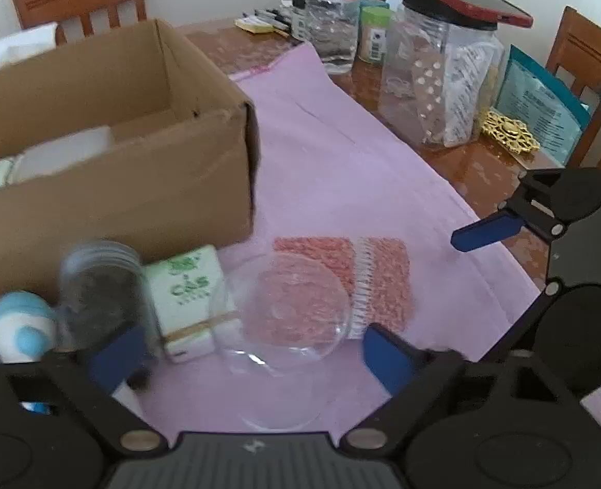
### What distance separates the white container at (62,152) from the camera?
About 265 millimetres

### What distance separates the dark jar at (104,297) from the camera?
About 180 millimetres

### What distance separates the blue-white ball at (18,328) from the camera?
About 162 millimetres

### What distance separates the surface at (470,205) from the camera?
About 303 millimetres

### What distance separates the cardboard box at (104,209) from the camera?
About 182 millimetres

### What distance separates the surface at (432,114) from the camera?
About 344 millimetres

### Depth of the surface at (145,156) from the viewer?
About 174 millimetres

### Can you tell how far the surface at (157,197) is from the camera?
About 195 millimetres

